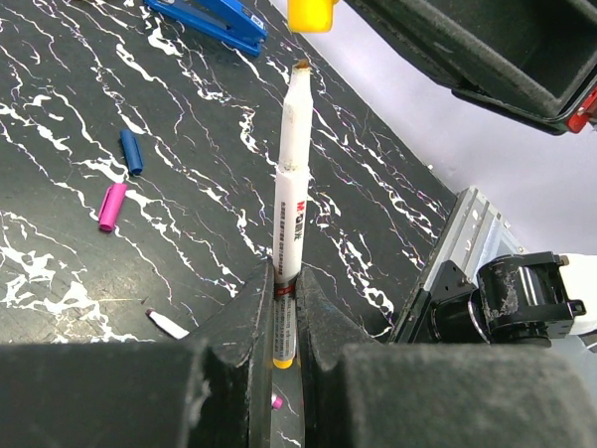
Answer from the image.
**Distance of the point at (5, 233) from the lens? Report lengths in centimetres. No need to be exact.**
The point at (5, 233) sits about 27 cm away.

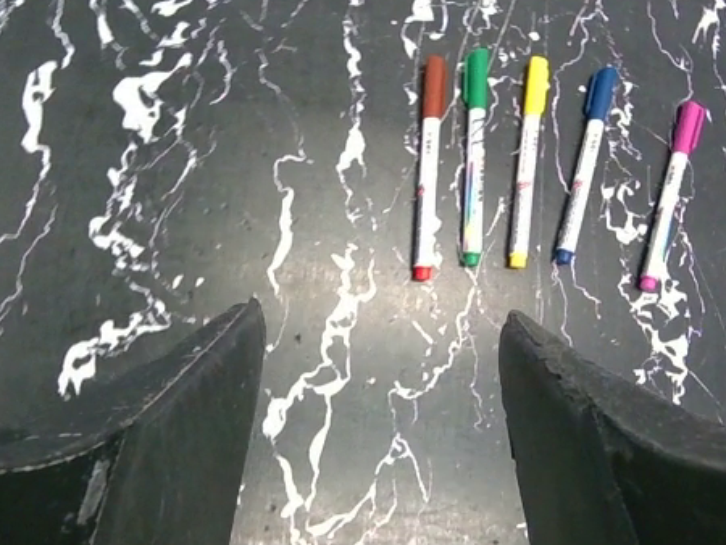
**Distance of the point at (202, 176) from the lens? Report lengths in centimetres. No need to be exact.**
The point at (202, 176) sits about 36 cm away.

